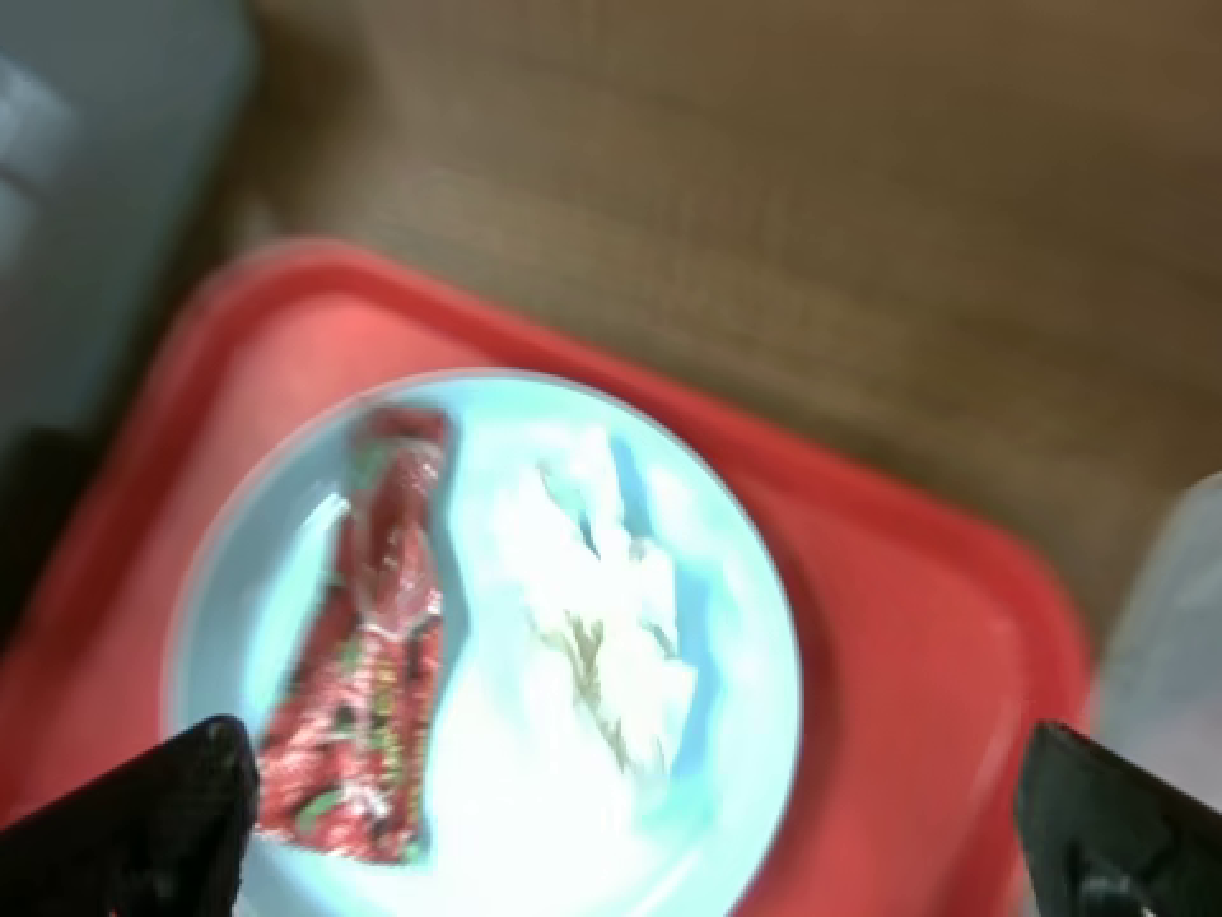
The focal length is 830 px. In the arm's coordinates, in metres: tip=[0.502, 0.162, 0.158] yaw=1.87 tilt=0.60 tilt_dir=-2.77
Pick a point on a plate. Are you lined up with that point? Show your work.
Plate: pixel (520, 862)
Where the gripper would land if lowered straight down: (660, 661)
Offset right in the image ≈ -0.041 m
Offset up in the image ≈ -0.059 m
Image right, in the arm's axes = (cos(yaw), sin(yaw)) = (cos(1.87), sin(1.87)) = (-0.295, 0.956)
Image up, in the arm's axes = (-sin(yaw), cos(yaw)) = (-0.956, -0.295)
Move = offset right × image right + offset up × image up = -0.041 × (-0.295, 0.956) + (-0.059) × (-0.956, -0.295) = (0.068, -0.022) m
Goal = tip + move = (0.502, 0.162) + (0.068, -0.022) = (0.570, 0.140) m
Distance to move = √(0.068² + (-0.022)²) = 0.071 m
Lined up (within 0.02 m)? 0.071 ≥ 0.02, so no
